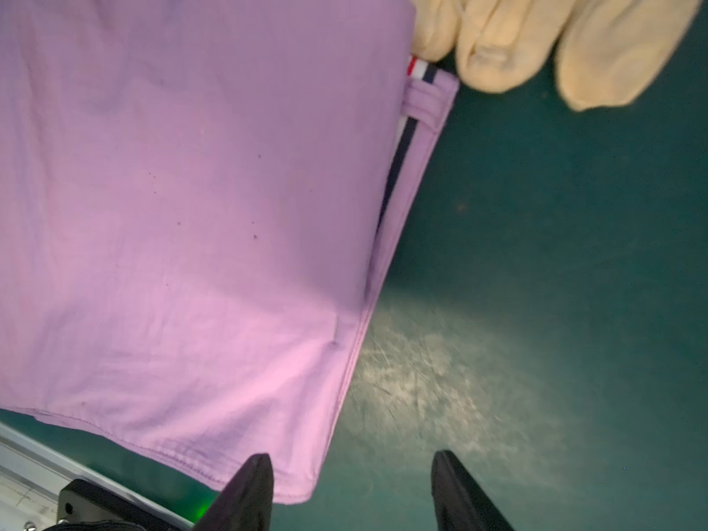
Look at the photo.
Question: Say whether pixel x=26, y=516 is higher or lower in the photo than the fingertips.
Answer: lower

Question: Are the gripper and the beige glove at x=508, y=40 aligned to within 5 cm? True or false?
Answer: false

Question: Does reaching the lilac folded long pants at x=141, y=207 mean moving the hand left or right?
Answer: left

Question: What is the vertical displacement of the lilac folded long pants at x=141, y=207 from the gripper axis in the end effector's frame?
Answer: up by 4.8 cm

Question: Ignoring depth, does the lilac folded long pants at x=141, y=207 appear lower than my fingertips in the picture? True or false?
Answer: false

